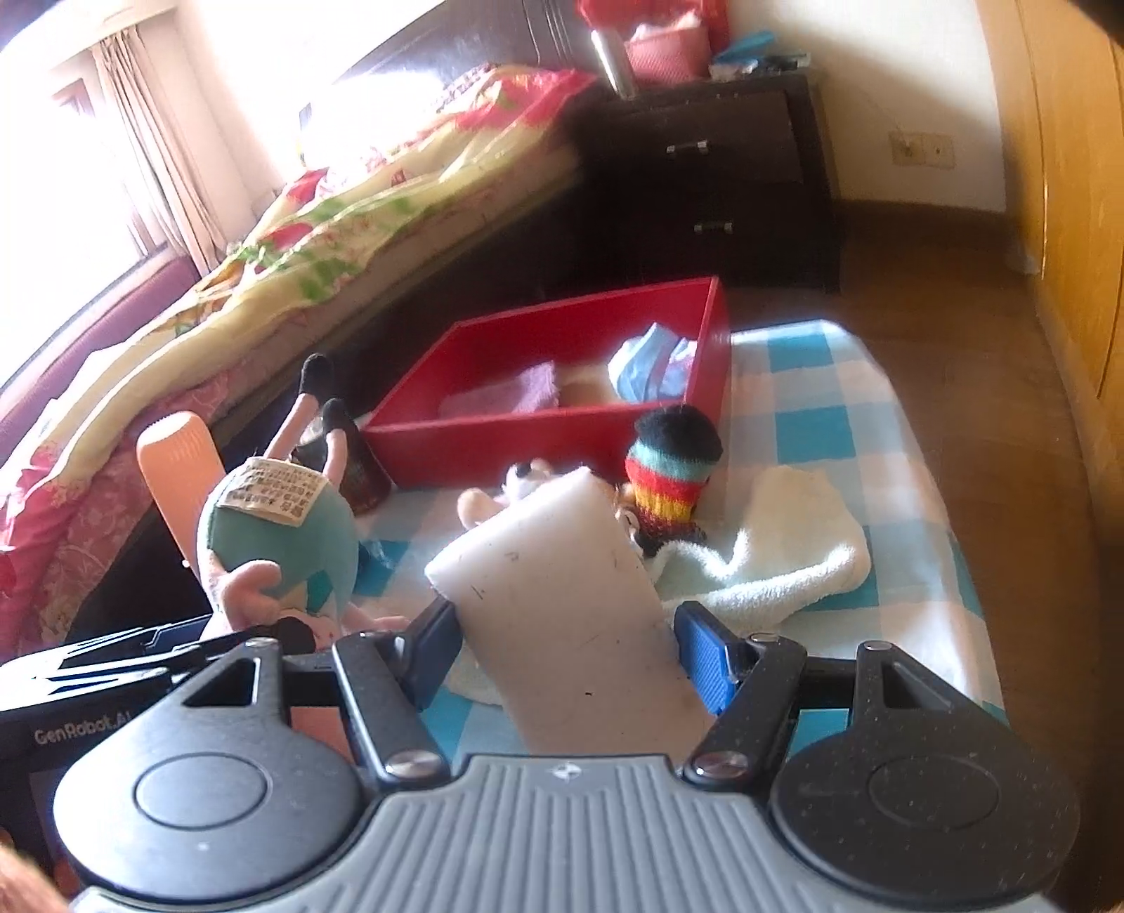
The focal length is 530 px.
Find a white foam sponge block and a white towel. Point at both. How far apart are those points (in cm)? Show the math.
White foam sponge block: at (563, 596), depth ≈ 12.9 cm
White towel: at (780, 553), depth ≈ 24.5 cm
Offset across the image ≈ 10.8 cm
Depth offset = 24.5 - 12.9 = 11.6 cm
Total distance = sqrt(offset across the image^2 + depth offset^2) = sqrt(10.8^2 + 11.6^2) = 15.8 cm
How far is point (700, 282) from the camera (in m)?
0.402
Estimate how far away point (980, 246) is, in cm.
87.5
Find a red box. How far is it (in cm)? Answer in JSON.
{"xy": [563, 434], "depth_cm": 33.3}
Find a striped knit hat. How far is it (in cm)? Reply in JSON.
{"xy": [667, 477], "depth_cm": 26.3}
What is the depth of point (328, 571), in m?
0.189
